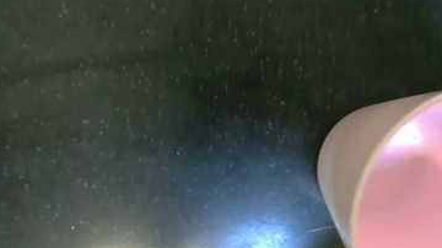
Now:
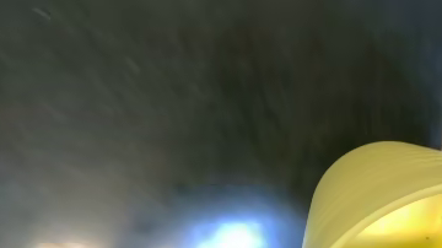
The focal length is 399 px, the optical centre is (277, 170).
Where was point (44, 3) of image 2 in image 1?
[26, 213]
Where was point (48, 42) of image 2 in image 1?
[37, 244]
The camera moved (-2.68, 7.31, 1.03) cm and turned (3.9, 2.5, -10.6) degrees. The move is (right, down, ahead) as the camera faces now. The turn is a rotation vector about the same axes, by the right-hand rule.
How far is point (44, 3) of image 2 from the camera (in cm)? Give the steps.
Match in image 1: (26, 213)
Lens distortion: small
Corrected for the turn = (26, 213) rotated by (-3.9, -2.5, 10.6) degrees = (-7, 192)
Disparity in y = 192 − 3 = 189 px
Pixels from centre = 192 − 170 = 22 px
Depth = (focal length × move down − pixels from centre × move ahead) ÷ disparity = (399 × 7.31 − 22 × 1.03) ÷ 189 = (2916.69 − 22.66) ÷ 189 = 2894.03 ÷ 189 = 15.3 cm
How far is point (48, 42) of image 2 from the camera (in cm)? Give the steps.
Match in image 1: (37, 244)
Lens distortion: small
Corrected for the turn = (37, 244) rotated by (-3.9, -2.5, 10.6) degrees = (-3, 226)
Disparity in y = 226 − 42 = 184 px
Pixels from centre = 226 − 170 = 56 px
Depth = (focal length × move down − pixels from centre × move ahead) ÷ disparity = (399 × 7.31 − 56 × 1.03) ÷ 184 = (2916.69 − 57.68) ÷ 184 = 2859.01 ÷ 184 = 15.5 cm
